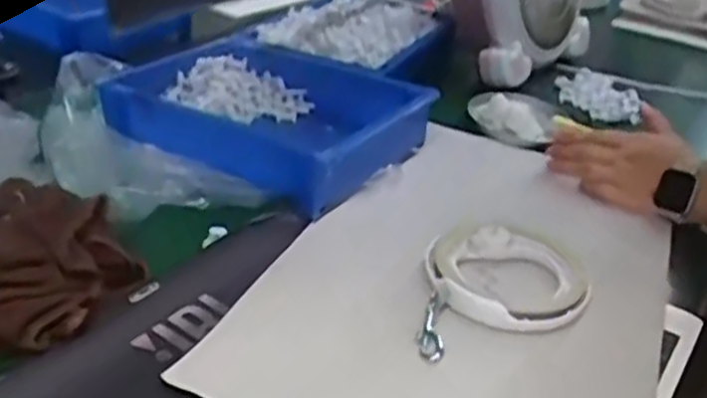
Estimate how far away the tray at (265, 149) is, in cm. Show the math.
Endpoints: (104, 83), (402, 160)
Real size ≈ 32.0 cm
Size in the image = √((402 - 104)² + (160 - 83)²) = 308 px
Focal length ≈ 750 px
Depth = focal length · real size / size in the image = 750 · 32.0 / 308 = 77.9 cm
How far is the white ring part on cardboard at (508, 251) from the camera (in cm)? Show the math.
Endpoints: (426, 251), (588, 304)
Real size ≈ 14.2 cm
Size in the image = √((588 - 426)² + (304 - 251)²) = 170 px
Depth = focal length · real size / size in the image = 750 · 14.2 / 170 = 62.6 cm
